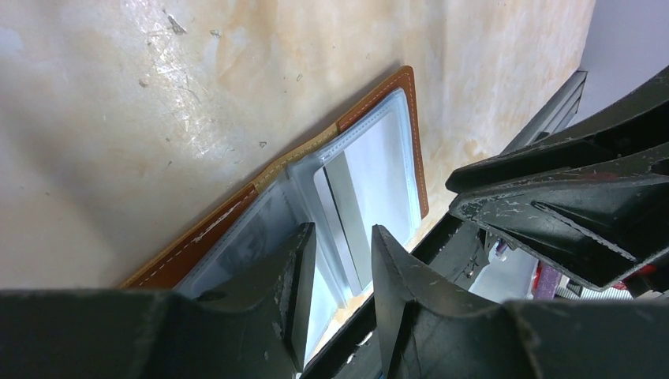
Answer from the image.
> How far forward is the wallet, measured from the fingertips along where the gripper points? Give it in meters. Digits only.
0.022
